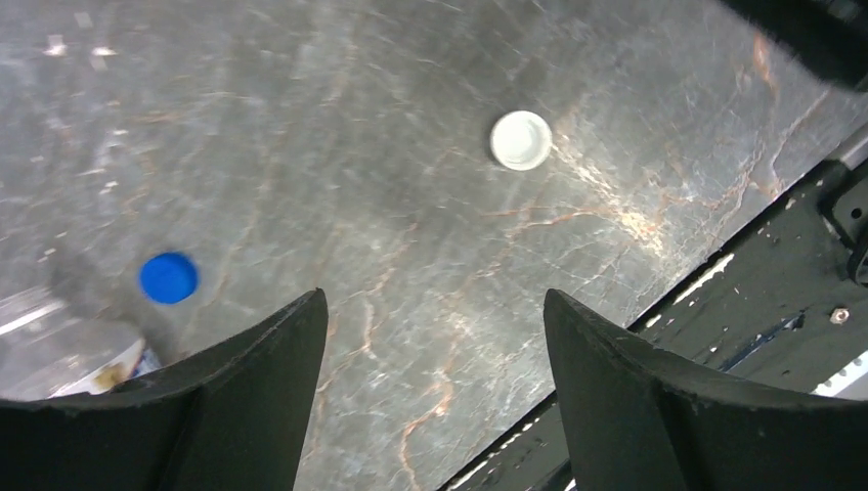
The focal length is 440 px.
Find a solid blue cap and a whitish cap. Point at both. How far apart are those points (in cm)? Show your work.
Solid blue cap: pixel (168, 277), depth ≈ 25.8 cm
Whitish cap: pixel (521, 139), depth ≈ 24.6 cm
Gap in the image plane ≈ 21.9 cm
Depth gap = 25.8 - 24.6 = 1.2 cm
Distance = sqrt(gap in the image plane^2 + depth gap^2) = sqrt(21.9^2 + 1.2^2) = 21.9 cm
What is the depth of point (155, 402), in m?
0.061
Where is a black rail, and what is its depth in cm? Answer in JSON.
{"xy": [778, 297], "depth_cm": 27.2}
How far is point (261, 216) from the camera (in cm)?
26.0
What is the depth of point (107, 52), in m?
0.238
